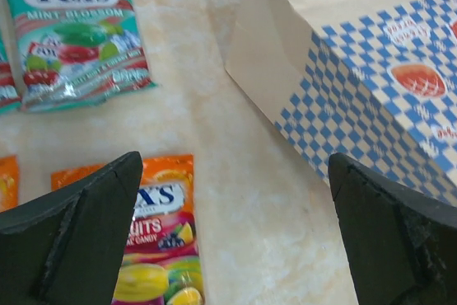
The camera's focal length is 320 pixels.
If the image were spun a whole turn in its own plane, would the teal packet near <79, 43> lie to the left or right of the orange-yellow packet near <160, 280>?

Left

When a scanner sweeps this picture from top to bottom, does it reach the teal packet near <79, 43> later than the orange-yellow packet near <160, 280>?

No

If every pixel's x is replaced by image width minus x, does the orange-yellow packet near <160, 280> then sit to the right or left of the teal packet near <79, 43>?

Left

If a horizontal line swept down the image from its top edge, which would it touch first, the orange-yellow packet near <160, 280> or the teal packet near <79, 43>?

The teal packet

